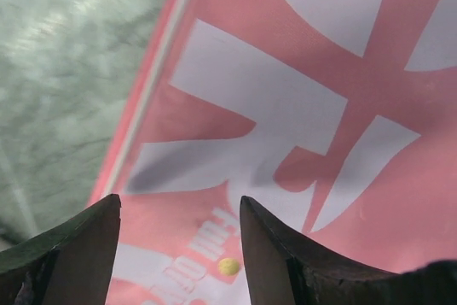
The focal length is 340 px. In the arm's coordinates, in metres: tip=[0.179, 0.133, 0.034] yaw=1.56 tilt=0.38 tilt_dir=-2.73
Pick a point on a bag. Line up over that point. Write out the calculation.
Bag: at (295, 129)
Where the gripper would land: (183, 188)
Error right in the picture ≈ 0.047 m
Error up in the picture ≈ 0.031 m
Picture right, in the arm's axes = (cos(yaw), sin(yaw)) = (cos(1.56), sin(1.56)) = (0.011, 1.000)
Picture up, in the arm's axes = (-sin(yaw), cos(yaw)) = (-1.000, 0.011)
Move = error right × picture right + error up × picture up = 0.047 × (0.011, 1.000) + 0.031 × (-1.000, 0.011) = (-0.030, 0.047) m
New position = tip + move = (0.179, 0.133) + (-0.030, 0.047) = (0.149, 0.180) m
Length of the move = √((-0.030)² + 0.047²) = 0.056 m
Already lined up (within 0.02 m)? 0.056 ≥ 0.02, so no
